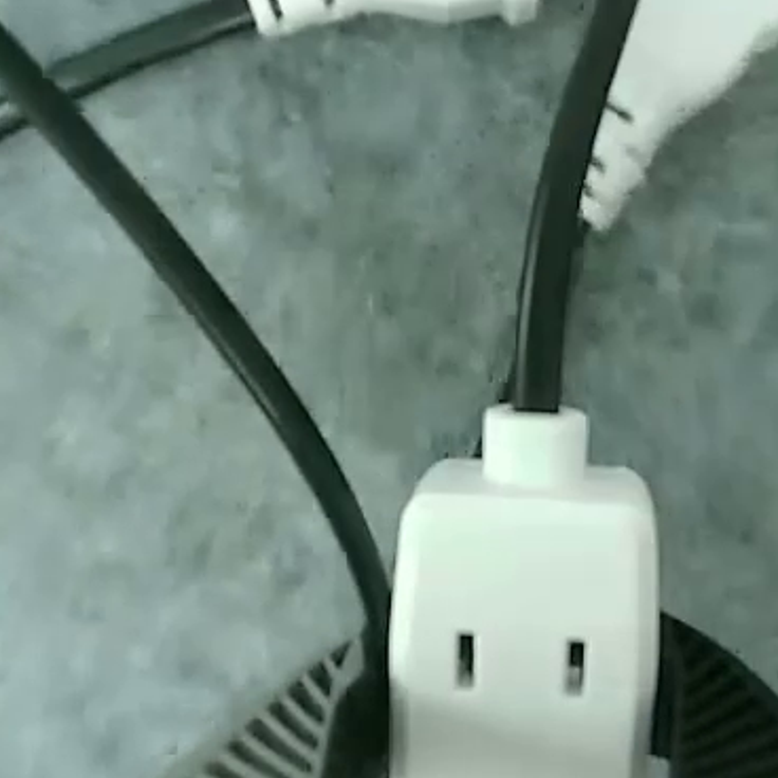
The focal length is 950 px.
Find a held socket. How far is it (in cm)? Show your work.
Position in the image: (521, 588)
Opposite edges: (389, 642), (657, 660)
Apparent size = sqrt((657 - 389)^2 + (660 - 642)^2) = 269 px
Actual size ≈ 3.1 cm
Distance = focal length * actual size / apparent size = 950 * 3.1 / 269 = 10.9 cm
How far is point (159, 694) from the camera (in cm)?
15.8
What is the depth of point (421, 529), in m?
0.108
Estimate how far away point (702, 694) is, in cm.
10.8
